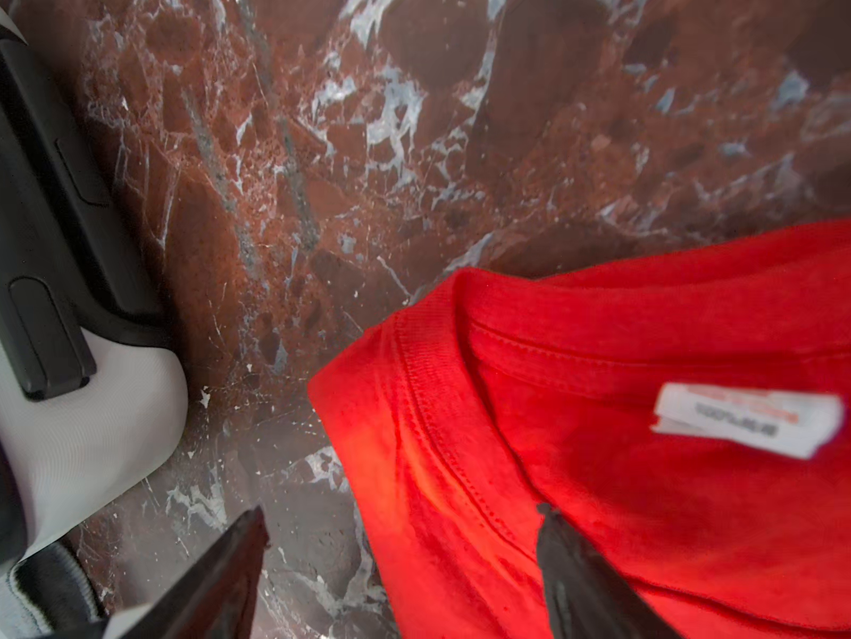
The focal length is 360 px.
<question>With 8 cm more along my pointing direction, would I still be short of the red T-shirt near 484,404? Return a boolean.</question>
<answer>False</answer>
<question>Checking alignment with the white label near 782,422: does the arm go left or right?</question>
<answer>Right</answer>
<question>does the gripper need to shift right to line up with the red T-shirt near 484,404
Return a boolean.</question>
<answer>True</answer>
